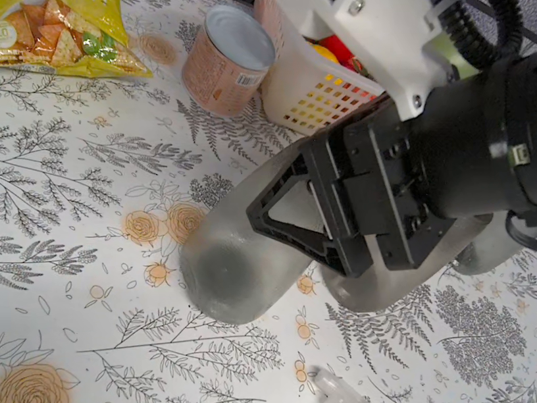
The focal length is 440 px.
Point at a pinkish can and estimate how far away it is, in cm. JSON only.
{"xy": [228, 60], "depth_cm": 39.9}
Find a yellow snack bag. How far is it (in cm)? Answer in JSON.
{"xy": [54, 24], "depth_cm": 34.3}
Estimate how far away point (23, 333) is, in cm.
27.1
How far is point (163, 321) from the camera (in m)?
0.318
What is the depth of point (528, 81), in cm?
15.7
